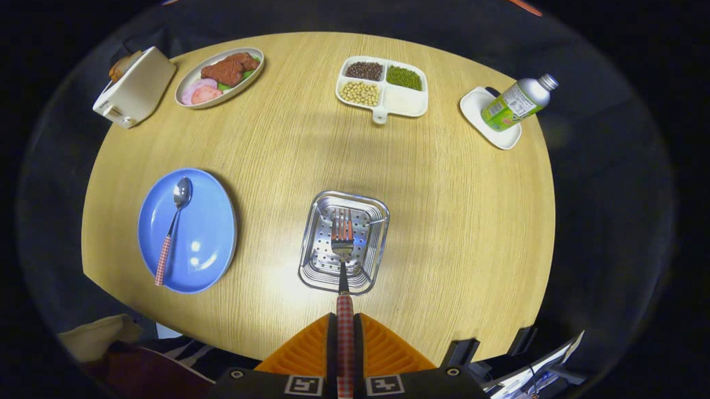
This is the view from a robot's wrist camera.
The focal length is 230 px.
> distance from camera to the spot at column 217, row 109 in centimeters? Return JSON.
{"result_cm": 32.2}
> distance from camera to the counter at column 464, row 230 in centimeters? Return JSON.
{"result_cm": 30.8}
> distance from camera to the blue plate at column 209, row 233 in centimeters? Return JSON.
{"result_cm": 27.4}
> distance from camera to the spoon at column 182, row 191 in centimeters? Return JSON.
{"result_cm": 27.0}
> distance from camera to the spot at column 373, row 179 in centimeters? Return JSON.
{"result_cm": 31.4}
